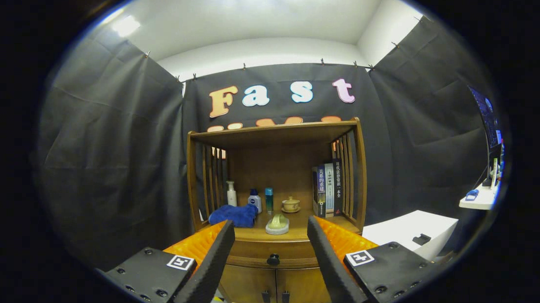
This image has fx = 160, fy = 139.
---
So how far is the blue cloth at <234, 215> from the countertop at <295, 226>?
0.253 m
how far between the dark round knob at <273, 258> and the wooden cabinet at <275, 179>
0.498 m
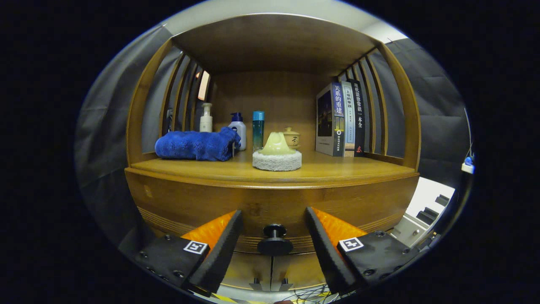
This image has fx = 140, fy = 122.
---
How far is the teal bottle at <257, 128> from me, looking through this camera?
0.451 m
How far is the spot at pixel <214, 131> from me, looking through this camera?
0.539 m
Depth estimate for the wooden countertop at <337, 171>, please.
0.178 m
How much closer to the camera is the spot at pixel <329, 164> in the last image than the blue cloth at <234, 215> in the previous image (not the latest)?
0.353 m
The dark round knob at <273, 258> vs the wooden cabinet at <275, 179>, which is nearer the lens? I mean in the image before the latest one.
the dark round knob
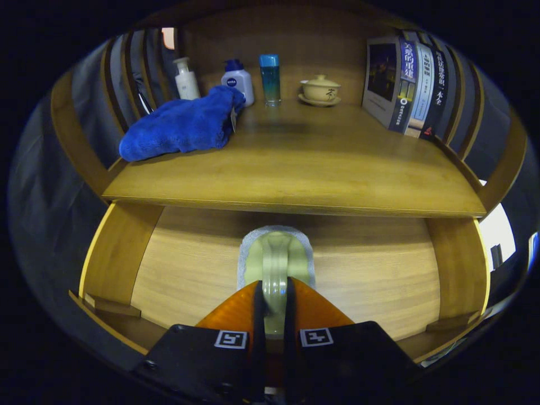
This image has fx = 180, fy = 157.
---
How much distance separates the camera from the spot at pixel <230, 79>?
0.301 m
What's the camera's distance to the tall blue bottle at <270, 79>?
0.290 m
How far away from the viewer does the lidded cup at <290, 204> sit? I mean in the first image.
0.736 m
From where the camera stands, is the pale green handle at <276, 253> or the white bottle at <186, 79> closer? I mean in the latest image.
the pale green handle
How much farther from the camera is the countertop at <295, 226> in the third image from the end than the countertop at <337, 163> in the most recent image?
0.395 m
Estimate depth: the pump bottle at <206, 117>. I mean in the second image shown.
0.447 m
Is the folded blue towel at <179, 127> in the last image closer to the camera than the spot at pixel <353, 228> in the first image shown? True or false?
true
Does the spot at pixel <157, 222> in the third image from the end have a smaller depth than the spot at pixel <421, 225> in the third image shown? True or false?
false
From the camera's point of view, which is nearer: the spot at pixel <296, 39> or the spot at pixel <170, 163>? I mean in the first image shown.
the spot at pixel <170, 163>
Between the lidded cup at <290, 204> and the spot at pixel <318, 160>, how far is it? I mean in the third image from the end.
0.305 m
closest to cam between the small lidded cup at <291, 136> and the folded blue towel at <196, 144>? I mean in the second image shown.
the folded blue towel
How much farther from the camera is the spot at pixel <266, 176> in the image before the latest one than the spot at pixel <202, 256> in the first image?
0.084 m
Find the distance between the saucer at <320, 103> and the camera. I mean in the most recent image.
0.307 m
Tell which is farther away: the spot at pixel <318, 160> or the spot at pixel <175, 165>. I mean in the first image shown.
the spot at pixel <175, 165>
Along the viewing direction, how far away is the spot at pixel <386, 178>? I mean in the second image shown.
0.145 m
